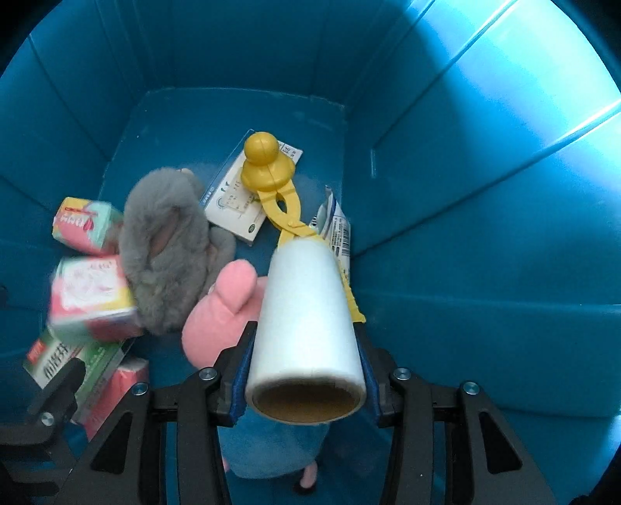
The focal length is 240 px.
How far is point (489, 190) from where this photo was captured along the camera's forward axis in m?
0.084

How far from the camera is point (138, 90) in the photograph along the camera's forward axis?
21.6 centimetres

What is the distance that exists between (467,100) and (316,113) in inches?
8.70

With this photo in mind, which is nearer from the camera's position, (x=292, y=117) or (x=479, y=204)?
(x=479, y=204)

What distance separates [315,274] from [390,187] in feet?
0.333

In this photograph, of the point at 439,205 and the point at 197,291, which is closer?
the point at 439,205

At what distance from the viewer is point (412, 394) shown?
2.52 inches

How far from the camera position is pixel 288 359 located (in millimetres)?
81

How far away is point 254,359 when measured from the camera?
0.088m

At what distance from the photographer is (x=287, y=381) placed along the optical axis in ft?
0.252

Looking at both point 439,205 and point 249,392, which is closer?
point 249,392

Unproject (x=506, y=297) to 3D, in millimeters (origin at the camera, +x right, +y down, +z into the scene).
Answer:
(82, 14, 73)

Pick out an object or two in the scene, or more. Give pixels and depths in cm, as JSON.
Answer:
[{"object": "roll", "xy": [306, 322], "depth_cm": 9.4}]

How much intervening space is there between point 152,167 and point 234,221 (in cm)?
13.1

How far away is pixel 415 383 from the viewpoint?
0.069m

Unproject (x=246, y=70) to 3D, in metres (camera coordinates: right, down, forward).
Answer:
(-0.078, -0.248, 0.228)

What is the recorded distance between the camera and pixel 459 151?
0.101 m

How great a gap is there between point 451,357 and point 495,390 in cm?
3.2
